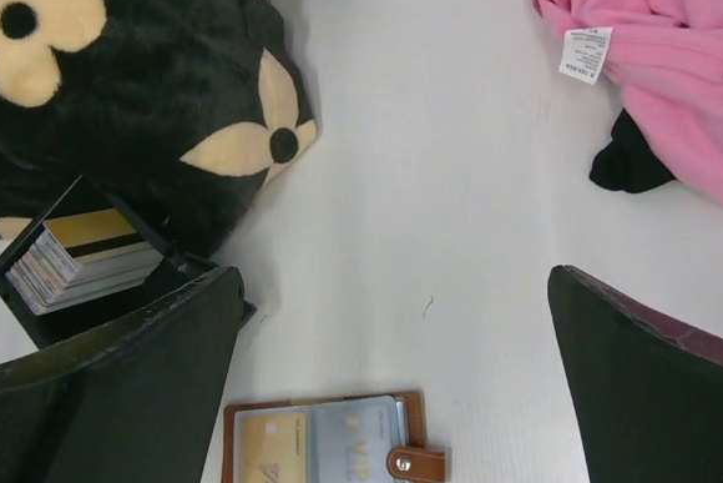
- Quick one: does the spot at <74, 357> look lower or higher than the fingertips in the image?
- lower
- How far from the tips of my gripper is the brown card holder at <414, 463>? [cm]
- 26.2 cm
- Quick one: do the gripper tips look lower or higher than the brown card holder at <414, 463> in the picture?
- higher
